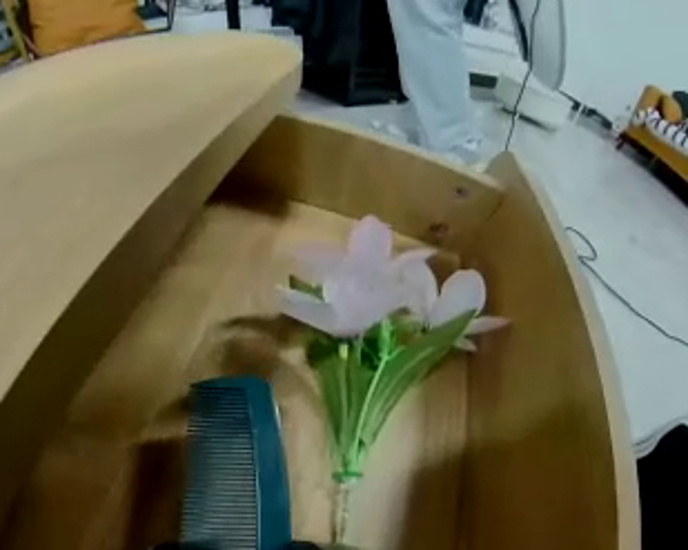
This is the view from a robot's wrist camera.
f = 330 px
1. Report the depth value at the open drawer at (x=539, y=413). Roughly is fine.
Approx. 137 mm.
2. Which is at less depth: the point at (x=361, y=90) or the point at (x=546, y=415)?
The point at (x=546, y=415).
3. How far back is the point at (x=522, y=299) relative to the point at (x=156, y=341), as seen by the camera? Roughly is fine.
Approx. 30 mm.
